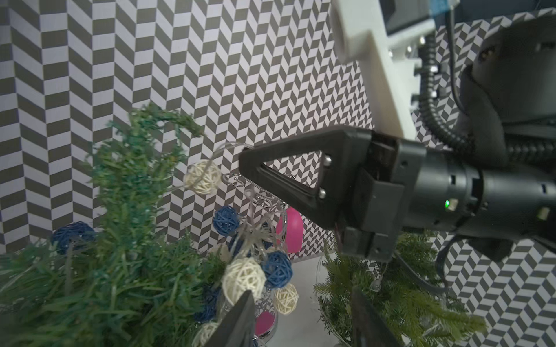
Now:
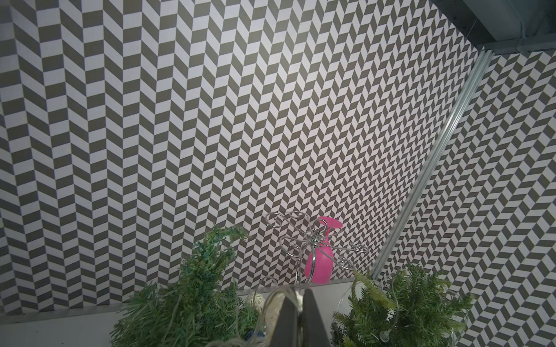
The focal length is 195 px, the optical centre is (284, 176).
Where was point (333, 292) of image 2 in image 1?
[306, 268]
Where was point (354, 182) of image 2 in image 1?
hidden
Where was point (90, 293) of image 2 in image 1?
out of view
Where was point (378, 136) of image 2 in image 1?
[337, 100]
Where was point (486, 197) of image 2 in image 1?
hidden
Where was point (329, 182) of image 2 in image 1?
hidden
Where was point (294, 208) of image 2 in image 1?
hidden
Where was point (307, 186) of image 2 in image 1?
hidden
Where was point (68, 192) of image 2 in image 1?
out of view
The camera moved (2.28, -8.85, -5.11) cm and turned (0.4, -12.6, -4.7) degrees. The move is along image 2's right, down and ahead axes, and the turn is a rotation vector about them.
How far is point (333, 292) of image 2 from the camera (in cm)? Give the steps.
In image 1: (306, 268)
Lens distortion: small, but non-square pixels can throw off triangulation
Estimated depth ≈ 77.8 cm
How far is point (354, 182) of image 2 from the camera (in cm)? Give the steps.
In image 1: hidden, so can't triangulate
Estimated depth ≈ 68.1 cm
